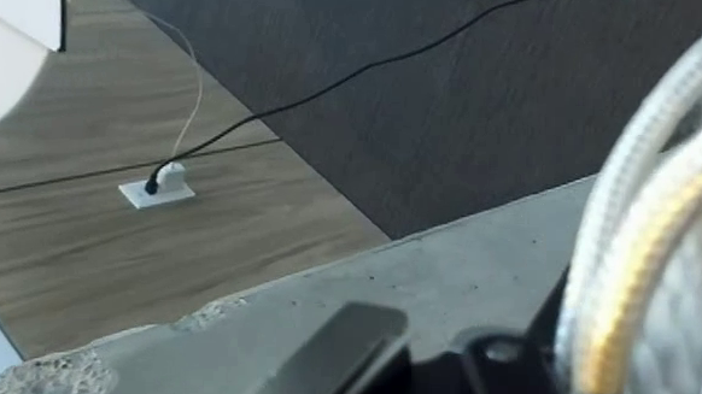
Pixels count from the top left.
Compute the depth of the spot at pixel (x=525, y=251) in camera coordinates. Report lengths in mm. Around 1013 millimeters.
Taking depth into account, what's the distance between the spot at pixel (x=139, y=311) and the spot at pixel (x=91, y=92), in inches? Best guess: 35 inches.
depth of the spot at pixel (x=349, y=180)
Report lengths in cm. That's 225 centimeters.
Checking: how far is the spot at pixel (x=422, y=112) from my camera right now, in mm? Close to 2022 millimeters.
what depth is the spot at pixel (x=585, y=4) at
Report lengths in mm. 1665 millimeters, roughly.
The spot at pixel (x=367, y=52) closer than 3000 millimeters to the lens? Yes.
